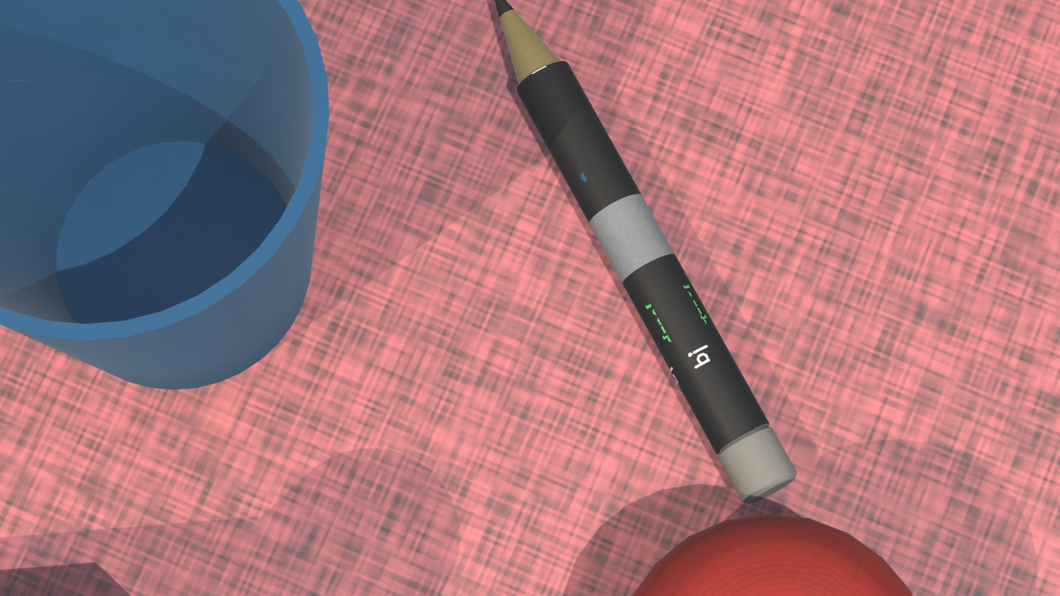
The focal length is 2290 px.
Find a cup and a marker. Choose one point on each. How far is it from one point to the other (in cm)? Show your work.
Cup: at (159, 181), depth ≈ 51.6 cm
Marker: at (646, 265), depth ≈ 50.1 cm
Difference in the image plane ≈ 11.1 cm
Depth difference = 51.6 - 50.1 = 1.5 cm
Total distance = √(difference in the image plane² + depth difference²) = √(11.1² + 1.5²) = 11.2 cm
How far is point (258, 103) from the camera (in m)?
0.483
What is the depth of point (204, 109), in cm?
50.2
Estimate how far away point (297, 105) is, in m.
0.453
